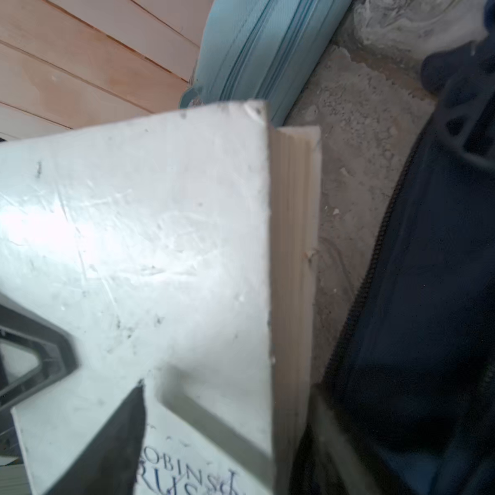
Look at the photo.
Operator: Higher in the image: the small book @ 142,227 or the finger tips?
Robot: The small book @ 142,227.
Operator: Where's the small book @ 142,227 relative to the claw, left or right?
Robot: Left.
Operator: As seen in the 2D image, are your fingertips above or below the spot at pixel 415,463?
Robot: Above.
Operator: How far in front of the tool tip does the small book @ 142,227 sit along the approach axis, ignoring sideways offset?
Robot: 14 millimetres.
